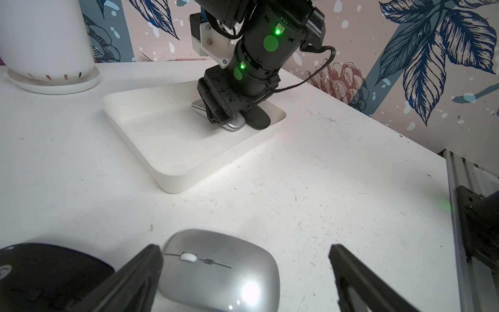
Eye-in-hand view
To line the gripper up with the grey mouse at (219, 273) in its own frame, it must move 6.5 cm down.
With respect to the fingers, the grey mouse at (219, 273) is located on the left.
Along the tool axis, the silver mouse at (232, 127) sits beyond the tool tip by 24.7 cm.
The grey mouse at (219, 273) sits 14.9 cm from the camera.
